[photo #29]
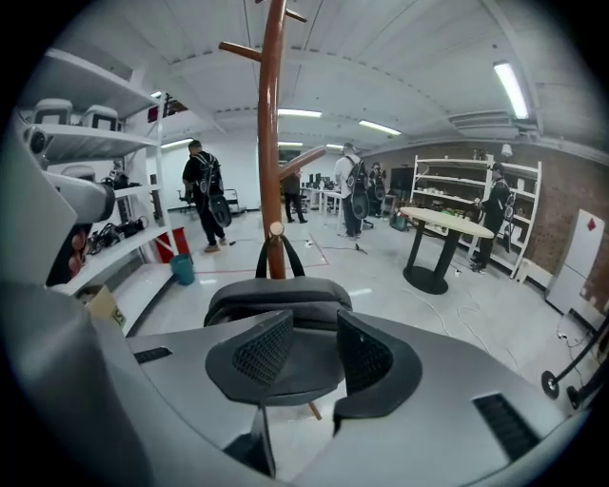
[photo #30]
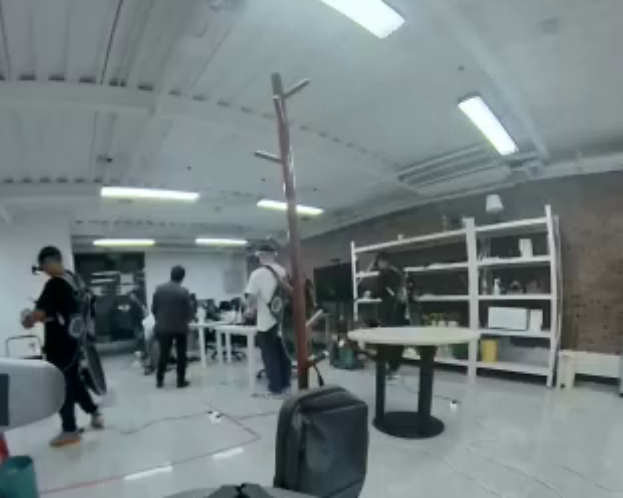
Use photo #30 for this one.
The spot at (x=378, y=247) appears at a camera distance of 4.90m.
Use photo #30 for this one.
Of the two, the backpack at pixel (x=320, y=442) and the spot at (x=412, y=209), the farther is the spot at (x=412, y=209).
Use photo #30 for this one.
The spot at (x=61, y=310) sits 1.53m from the camera.
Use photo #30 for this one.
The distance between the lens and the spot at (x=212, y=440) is 1.76m.
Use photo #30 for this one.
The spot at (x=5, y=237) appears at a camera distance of 3.24m.
